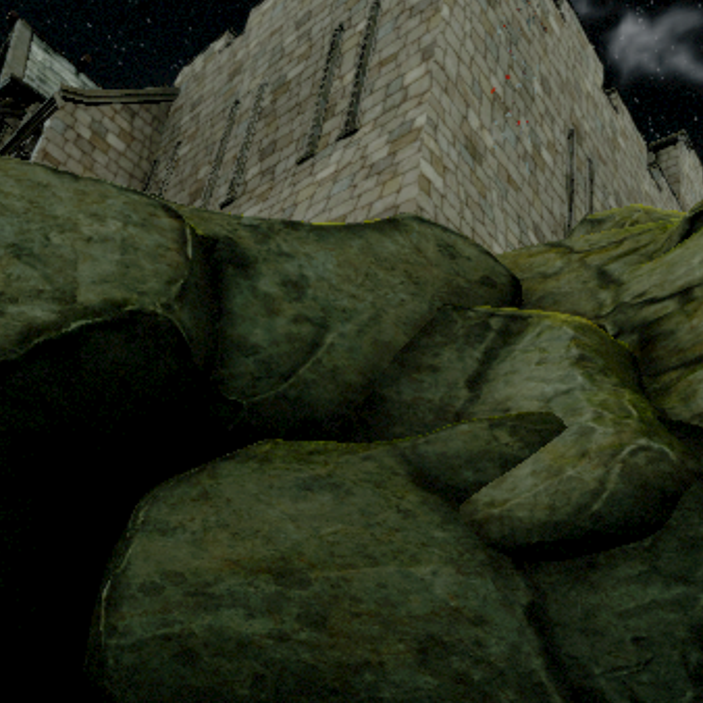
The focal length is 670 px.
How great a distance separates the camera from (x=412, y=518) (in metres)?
3.68

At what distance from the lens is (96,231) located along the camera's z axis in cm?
383

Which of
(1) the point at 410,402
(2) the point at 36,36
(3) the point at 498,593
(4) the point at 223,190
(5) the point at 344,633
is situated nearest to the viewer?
(5) the point at 344,633

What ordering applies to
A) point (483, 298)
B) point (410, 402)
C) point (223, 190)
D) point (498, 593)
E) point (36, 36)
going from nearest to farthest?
point (498, 593) < point (410, 402) < point (483, 298) < point (223, 190) < point (36, 36)

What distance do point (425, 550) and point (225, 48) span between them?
17712 mm

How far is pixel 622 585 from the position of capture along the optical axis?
3379mm

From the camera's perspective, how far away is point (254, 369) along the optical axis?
4.29m

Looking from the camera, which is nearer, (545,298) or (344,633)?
(344,633)

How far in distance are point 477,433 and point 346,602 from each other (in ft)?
4.15

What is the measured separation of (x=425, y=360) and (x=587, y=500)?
1.53m

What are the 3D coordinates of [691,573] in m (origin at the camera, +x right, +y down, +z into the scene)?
(1.65, 1.10, 3.30)

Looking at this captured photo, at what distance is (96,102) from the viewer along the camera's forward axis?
17.1 m

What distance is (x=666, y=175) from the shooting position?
23148 millimetres

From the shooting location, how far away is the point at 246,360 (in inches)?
169

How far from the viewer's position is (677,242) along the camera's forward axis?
5.09 metres

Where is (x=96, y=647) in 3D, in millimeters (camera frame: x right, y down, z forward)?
(-1306, 1519, 3192)

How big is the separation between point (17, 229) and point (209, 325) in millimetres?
1204

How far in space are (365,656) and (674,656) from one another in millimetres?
1483

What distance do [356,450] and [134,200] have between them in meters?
2.03

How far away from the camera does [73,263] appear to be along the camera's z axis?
3.67m

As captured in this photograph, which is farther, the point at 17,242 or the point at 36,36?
the point at 36,36

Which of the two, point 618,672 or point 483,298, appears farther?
point 483,298

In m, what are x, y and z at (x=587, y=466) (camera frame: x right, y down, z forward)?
(1.22, 0.61, 3.52)
